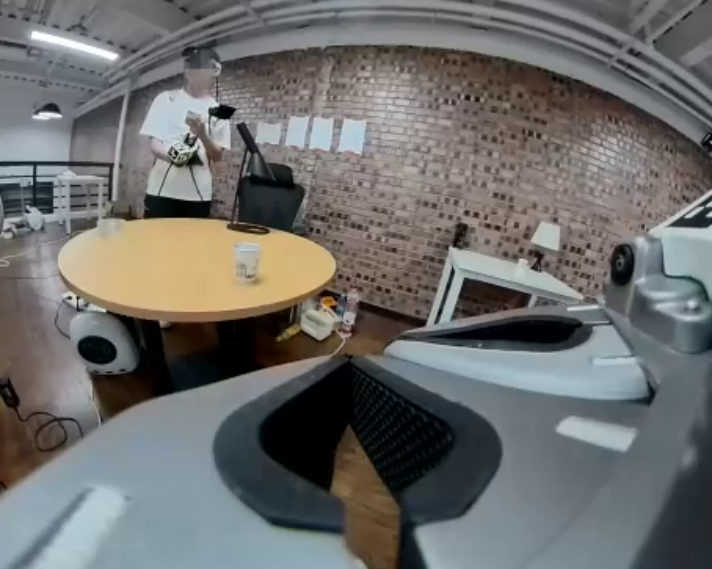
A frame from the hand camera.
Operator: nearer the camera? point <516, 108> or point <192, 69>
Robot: Point <192, 69>
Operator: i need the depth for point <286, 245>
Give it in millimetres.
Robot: 998 mm
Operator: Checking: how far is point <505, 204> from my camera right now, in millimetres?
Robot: 1606 mm
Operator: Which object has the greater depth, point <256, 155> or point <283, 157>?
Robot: Point <283, 157>
